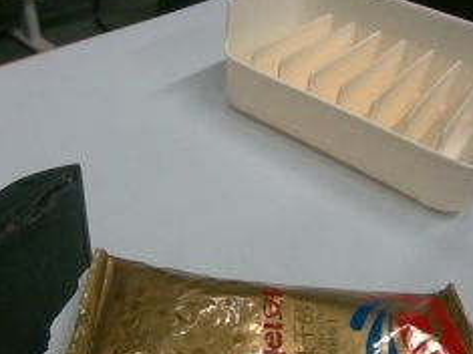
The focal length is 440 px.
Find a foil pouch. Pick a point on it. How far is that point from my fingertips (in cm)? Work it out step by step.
Where the fingertips would meet: pixel (298, 196), depth ≈ 11.4 cm
Foil pouch: pixel (188, 340), depth ≈ 18.7 cm
Ahead = object depth − fingertip depth = 18.7 − 11.4 = 7.3 cm
Right of the fingertips ≈ -4.1 cm
Down from the fingertips ≈ 6.7 cm
Distance = √(ahead² + right² + down²) = √(7.3² + (-4.1)² + 6.7²) = 10.7 cm
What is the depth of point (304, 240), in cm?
27.6
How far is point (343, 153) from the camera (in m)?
0.327
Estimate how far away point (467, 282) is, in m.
0.266
